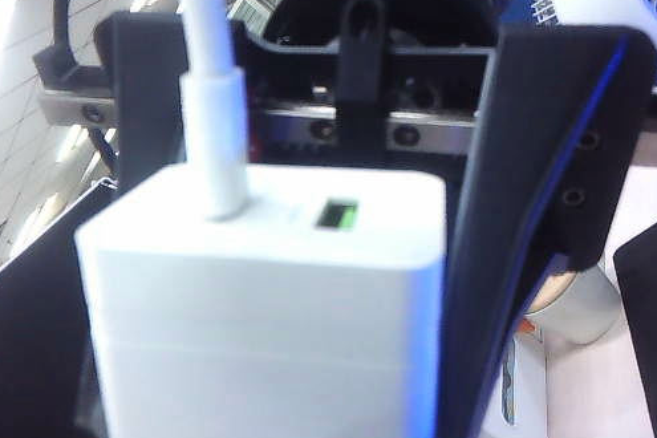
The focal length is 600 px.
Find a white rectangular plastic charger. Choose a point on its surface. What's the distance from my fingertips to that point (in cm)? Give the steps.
Where the fingertips would meet: pixel (284, 425), depth ~ 9.5 cm
White rectangular plastic charger: pixel (266, 340), depth ~ 7.1 cm
Ahead = object depth - fingertip depth = 7.1 - 9.5 = -2.4 cm
Right of the fingertips ~ 0.0 cm
Down from the fingertips ~ -2.0 cm
Straight-line distance = sqrt(ahead**2 + right**2 + down**2) = sqrt((-2.4)**2 + 0.0**2 + (-2.0)**2) = 3.1 cm
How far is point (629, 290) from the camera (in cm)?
64.9
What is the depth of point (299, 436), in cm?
7.6
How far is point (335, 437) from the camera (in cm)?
7.5
